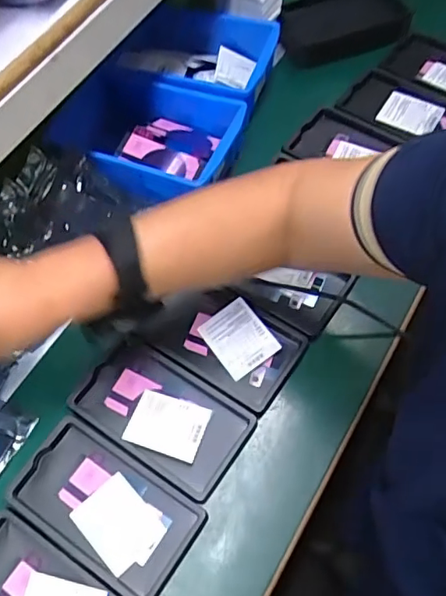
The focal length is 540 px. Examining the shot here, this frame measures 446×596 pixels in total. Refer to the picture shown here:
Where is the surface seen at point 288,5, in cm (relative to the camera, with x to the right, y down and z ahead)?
(8.5, -38.2, 73.6)

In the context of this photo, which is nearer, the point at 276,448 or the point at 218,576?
the point at 218,576

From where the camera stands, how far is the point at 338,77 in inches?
30.75

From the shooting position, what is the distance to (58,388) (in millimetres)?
513

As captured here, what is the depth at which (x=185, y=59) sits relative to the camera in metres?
0.738

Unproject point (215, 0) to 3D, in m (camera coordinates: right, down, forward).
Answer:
(-0.011, -0.380, 0.717)

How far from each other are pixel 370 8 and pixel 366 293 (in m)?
0.430

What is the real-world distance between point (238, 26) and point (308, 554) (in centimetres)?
61.5

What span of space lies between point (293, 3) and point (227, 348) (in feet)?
1.615

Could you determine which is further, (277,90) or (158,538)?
(277,90)

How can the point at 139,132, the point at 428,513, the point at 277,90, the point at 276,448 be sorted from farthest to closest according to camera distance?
the point at 277,90
the point at 139,132
the point at 276,448
the point at 428,513

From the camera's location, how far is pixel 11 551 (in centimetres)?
44.1

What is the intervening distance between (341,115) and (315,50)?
4.12 inches

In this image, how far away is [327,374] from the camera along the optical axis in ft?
1.750

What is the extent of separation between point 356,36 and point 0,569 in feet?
2.447

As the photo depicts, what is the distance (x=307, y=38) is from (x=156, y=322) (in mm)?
433

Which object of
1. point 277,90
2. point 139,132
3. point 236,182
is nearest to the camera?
point 236,182

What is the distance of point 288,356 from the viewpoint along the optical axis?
20.64 inches

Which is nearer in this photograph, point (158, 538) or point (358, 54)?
point (158, 538)

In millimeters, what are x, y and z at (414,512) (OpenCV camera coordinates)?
(109, 123, 303)

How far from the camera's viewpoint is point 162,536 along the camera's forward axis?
0.445 meters

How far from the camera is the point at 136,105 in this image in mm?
644

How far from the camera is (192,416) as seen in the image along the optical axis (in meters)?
0.496
